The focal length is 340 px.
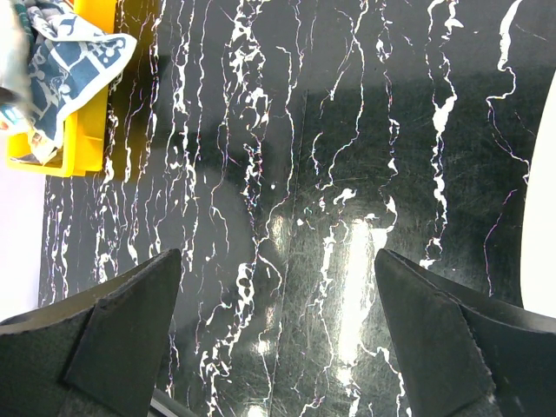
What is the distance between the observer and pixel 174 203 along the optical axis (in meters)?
0.444

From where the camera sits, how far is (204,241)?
0.411 meters

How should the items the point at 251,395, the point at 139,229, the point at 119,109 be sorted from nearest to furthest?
the point at 251,395 < the point at 139,229 < the point at 119,109

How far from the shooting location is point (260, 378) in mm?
361

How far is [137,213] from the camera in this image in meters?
0.490

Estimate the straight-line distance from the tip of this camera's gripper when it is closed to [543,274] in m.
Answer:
0.127

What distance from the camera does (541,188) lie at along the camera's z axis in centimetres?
15.8

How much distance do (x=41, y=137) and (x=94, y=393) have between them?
59.4 centimetres

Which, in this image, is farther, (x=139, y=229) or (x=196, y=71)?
(x=139, y=229)

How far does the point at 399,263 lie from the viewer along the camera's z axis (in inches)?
4.76

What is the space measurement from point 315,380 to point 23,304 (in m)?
0.694

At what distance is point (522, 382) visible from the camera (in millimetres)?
60

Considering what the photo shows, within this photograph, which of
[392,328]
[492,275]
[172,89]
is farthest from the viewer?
[172,89]

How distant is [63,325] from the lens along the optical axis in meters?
0.070

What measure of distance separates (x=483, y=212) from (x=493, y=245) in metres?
0.025

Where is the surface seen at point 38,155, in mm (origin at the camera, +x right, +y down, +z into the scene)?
(-399, -94, 553)

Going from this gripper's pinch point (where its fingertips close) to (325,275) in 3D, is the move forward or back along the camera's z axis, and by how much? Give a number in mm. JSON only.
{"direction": "forward", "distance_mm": 169}

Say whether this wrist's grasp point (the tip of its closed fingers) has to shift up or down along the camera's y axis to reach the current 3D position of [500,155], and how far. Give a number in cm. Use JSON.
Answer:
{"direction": "up", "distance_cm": 6.0}

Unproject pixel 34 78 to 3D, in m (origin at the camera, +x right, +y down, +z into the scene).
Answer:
(-0.356, -0.192, 0.484)

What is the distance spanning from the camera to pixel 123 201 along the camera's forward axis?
511 mm

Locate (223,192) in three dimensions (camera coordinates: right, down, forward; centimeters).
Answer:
(-6.7, -2.3, 39.3)

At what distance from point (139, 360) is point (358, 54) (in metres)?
0.294

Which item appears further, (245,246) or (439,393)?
(245,246)

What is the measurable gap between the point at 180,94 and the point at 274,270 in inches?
10.32

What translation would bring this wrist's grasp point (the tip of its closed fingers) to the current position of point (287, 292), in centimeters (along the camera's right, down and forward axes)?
(0.8, 6.1, 19.3)

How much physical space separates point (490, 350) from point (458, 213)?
210 mm

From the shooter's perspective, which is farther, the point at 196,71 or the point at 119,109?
the point at 119,109
